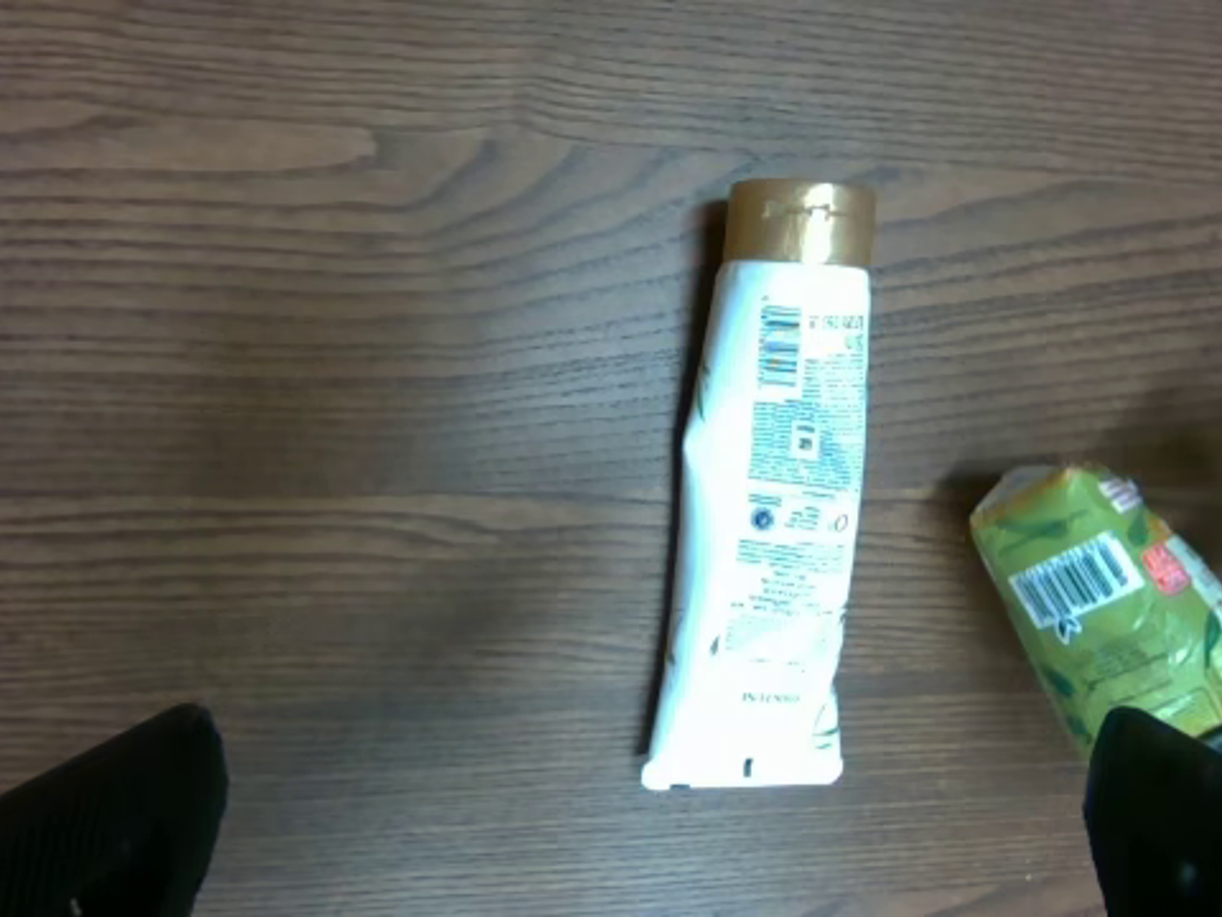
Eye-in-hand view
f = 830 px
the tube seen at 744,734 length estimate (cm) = 20.4
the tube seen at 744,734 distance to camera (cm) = 28.6
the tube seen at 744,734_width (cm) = 5.8
